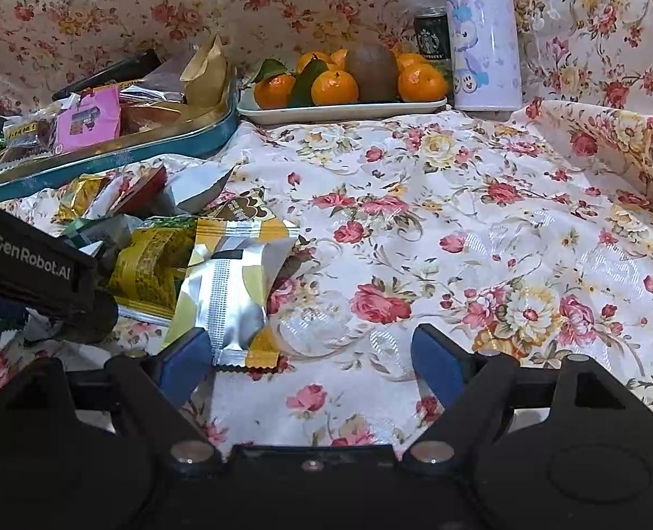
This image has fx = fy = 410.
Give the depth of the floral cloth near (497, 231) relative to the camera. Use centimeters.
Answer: Roughly 20.8 cm from the viewpoint.
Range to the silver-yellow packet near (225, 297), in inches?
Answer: 6.7 in.
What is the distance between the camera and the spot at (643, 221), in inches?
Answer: About 7.6 in.
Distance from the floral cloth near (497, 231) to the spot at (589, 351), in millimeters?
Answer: My estimate is 85 mm.
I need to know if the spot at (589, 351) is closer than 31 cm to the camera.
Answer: Yes.
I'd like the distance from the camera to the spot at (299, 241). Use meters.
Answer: Around 0.222 m.
